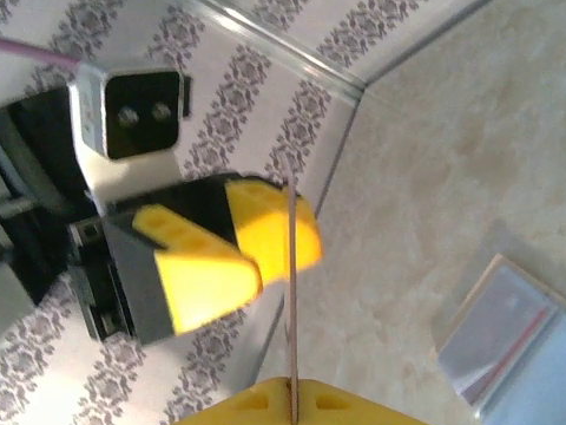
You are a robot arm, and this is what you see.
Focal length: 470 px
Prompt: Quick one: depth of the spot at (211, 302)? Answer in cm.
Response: 18

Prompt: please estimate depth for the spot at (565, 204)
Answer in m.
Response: 0.33

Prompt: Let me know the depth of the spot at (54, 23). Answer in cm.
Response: 75

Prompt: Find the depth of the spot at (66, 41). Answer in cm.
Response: 76

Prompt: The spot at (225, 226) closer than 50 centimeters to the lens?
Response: yes

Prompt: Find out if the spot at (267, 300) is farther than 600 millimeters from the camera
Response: yes

